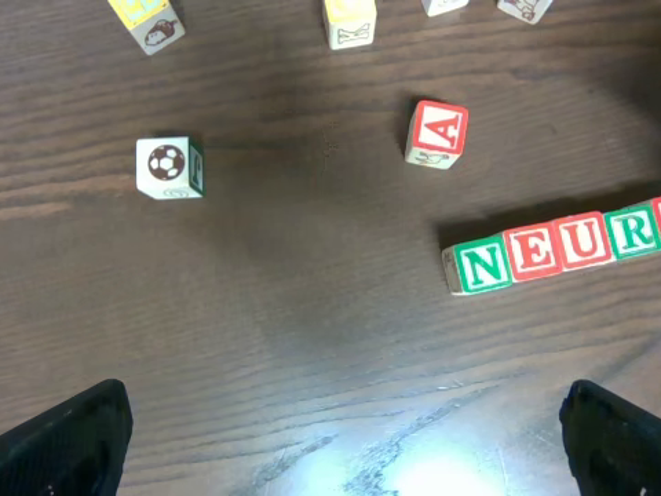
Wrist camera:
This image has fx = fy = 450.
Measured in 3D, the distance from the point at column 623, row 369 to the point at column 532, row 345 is 5.9 centimeters.
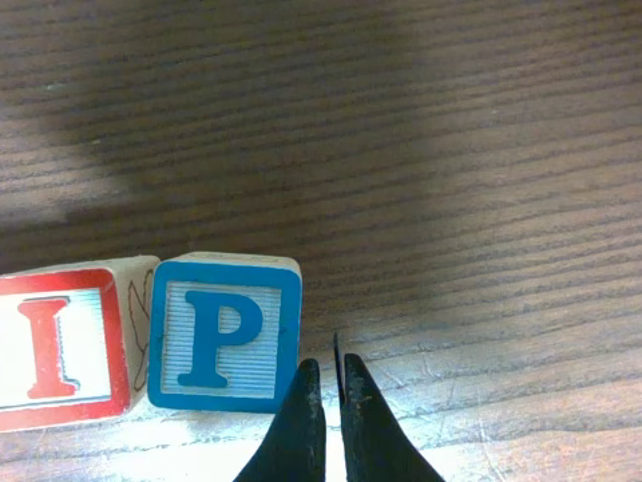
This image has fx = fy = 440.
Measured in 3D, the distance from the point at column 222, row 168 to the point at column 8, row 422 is 7.2 centimeters.
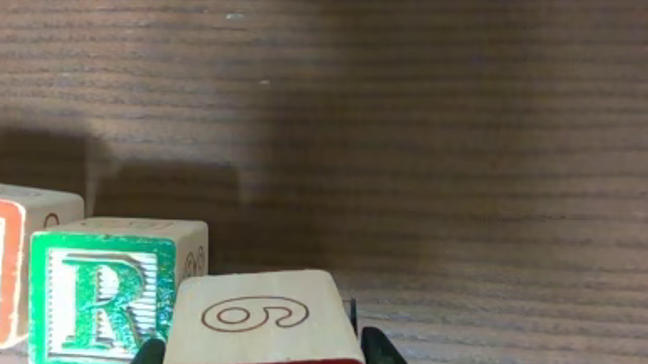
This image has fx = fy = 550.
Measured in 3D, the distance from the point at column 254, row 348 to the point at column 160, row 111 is 7.0 centimeters.
